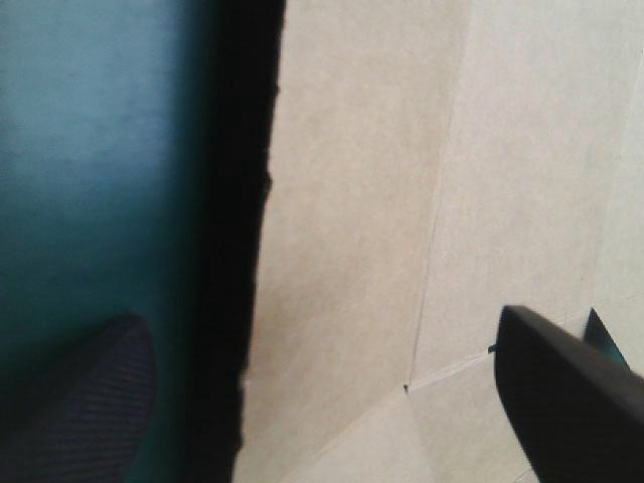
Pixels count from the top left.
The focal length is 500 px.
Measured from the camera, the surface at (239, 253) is 13.3 cm away.
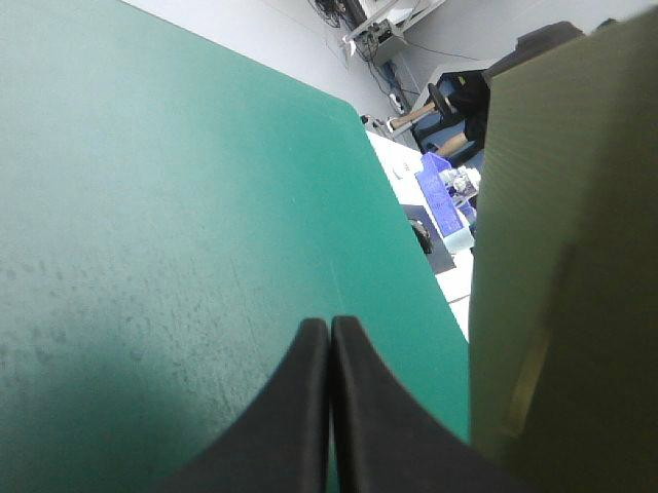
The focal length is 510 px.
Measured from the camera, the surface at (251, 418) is 7.7 cm away.
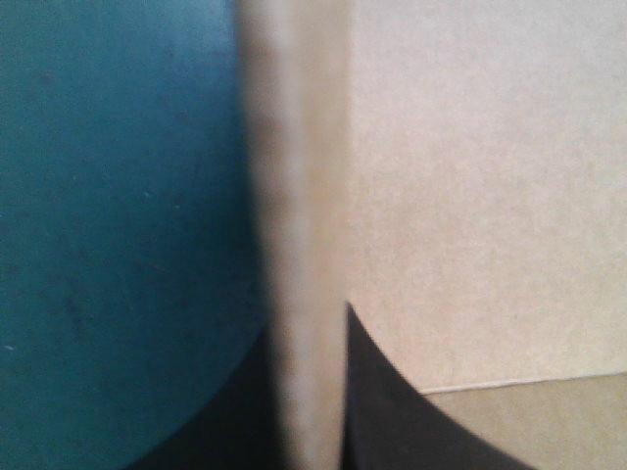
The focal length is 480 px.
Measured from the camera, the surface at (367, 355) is 8.9 cm away.
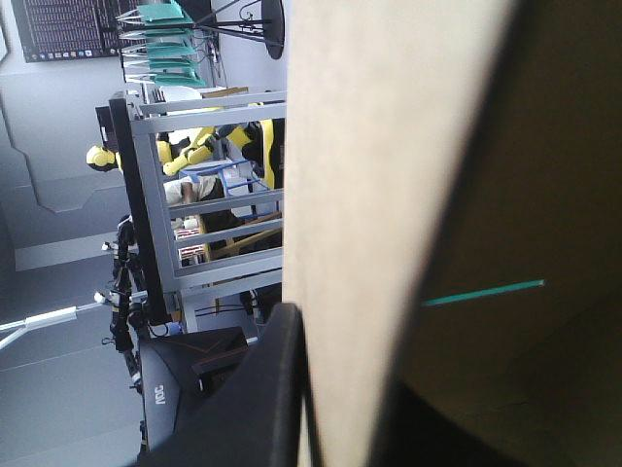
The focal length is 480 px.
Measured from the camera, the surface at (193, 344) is 205.3 cm away.
